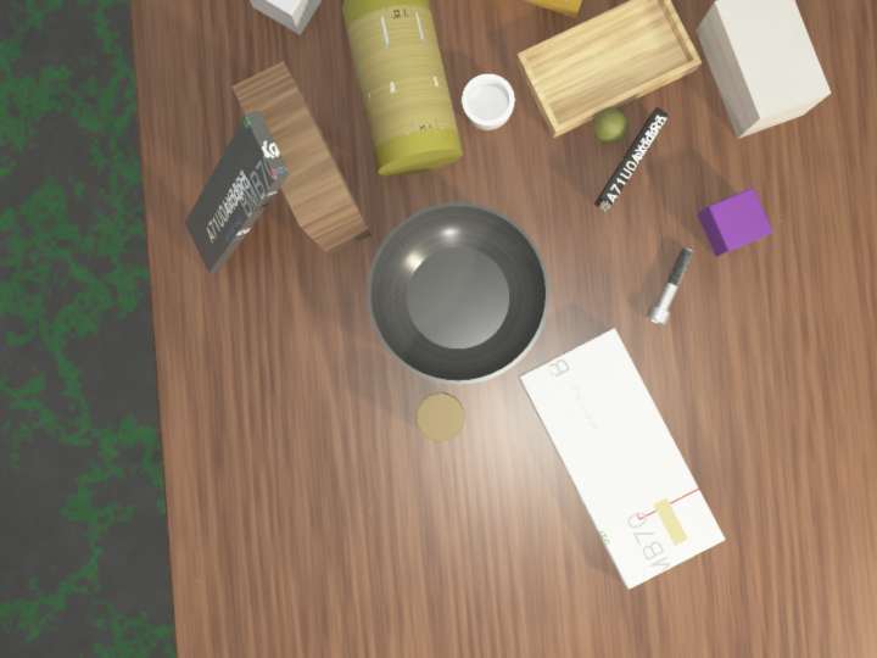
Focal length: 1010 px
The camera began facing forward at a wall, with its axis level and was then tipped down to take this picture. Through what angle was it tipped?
87 deg
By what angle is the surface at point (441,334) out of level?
0 deg
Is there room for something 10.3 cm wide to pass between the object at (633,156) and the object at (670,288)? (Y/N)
N
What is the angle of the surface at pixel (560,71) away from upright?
90 deg
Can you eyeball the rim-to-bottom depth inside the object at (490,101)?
1.5 cm
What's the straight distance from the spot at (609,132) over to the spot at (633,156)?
2.6 cm
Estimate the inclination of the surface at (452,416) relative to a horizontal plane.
0 deg
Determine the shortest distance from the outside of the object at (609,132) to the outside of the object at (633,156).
0.8 cm
